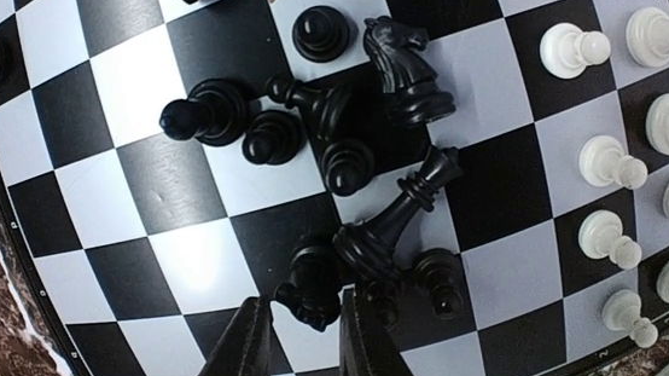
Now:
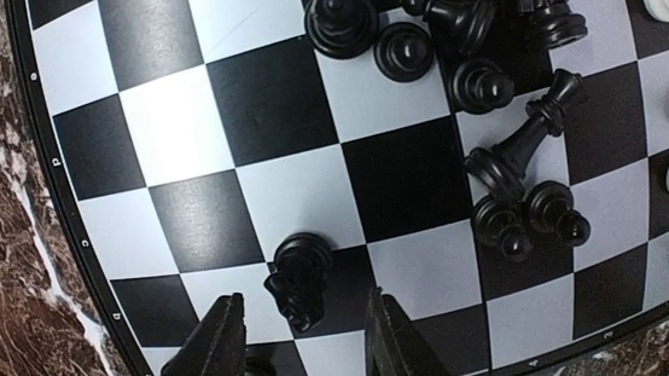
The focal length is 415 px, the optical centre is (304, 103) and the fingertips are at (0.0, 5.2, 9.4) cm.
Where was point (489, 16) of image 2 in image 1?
[341, 103]
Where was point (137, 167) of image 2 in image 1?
[74, 232]
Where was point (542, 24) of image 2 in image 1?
[405, 105]
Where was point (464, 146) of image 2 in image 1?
[342, 220]
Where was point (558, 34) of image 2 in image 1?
[421, 115]
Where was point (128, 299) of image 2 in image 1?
[81, 340]
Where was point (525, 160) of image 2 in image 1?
[393, 238]
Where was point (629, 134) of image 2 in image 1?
[528, 198]
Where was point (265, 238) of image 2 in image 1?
[178, 296]
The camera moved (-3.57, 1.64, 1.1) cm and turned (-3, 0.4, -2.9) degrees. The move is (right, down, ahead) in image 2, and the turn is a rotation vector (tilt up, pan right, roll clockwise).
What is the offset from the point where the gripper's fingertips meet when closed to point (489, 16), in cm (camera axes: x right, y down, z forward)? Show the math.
Same point in image 1: (341, 103)
Lens distortion: too large to triangulate
Estimated depth ≈ 9.0 cm
Right of the camera ≈ 4.4 cm
Down from the camera ≈ -2.1 cm
Offset = (right, down, depth) - fingertips = (4.4, -2.1, 9.0) - (0.0, 5.2, 9.4) = (4.4, -7.3, -0.4) cm
Would the fingertips close on that exact spot? no
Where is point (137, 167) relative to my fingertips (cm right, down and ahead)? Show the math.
Same point in image 1: (74, 232)
Lens distortion: too large to triangulate
Estimated depth ≈ 12.4 cm
Right of the camera ≈ -5.3 cm
Down from the camera ≈ 2.0 cm
Offset = (right, down, depth) - fingertips = (-5.3, 2.0, 12.4) - (0.0, 5.2, 9.4) = (-5.3, -3.2, 3.0) cm
Would the fingertips close on that exact spot? no
